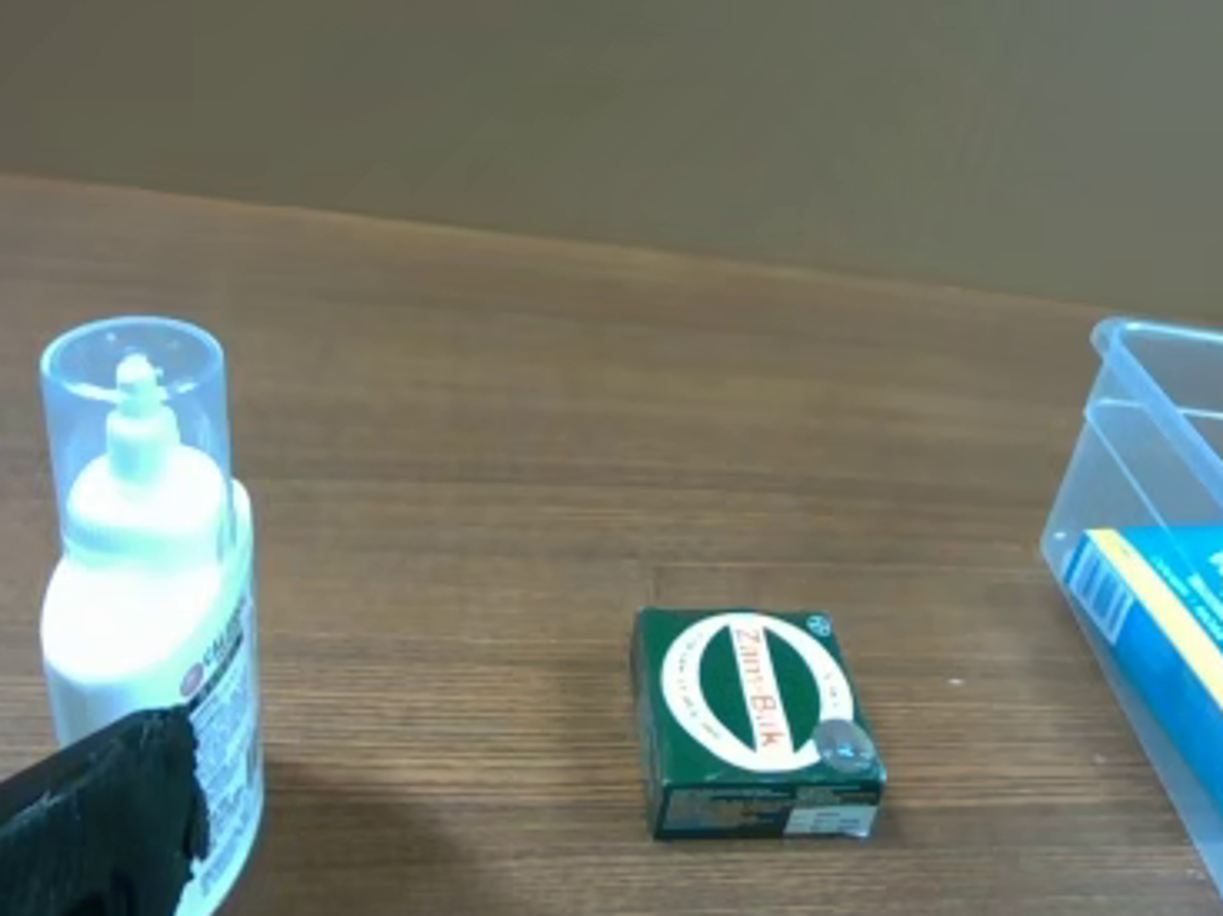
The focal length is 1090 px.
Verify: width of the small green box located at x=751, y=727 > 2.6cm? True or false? true
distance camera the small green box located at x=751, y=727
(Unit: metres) 0.295
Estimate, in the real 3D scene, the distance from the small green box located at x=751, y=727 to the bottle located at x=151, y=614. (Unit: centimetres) 15.7
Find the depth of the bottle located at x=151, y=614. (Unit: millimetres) 195
